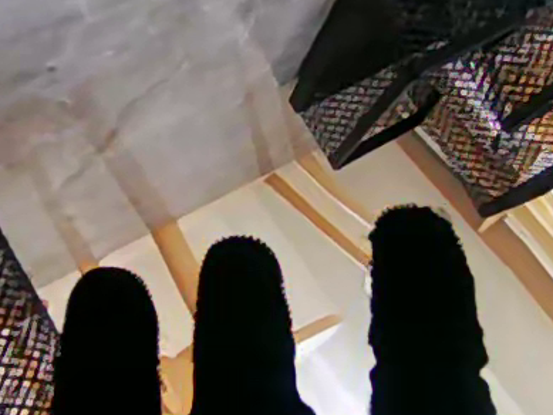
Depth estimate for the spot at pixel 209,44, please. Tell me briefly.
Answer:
It's roughly 24.5 centimetres from the lens.
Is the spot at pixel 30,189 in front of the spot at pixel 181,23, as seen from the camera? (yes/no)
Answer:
no
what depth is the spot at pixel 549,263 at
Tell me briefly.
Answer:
The depth is 55.1 centimetres.
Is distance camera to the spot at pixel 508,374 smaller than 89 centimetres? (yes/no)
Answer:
yes
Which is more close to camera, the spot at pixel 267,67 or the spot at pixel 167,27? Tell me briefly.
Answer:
Should be the spot at pixel 167,27.
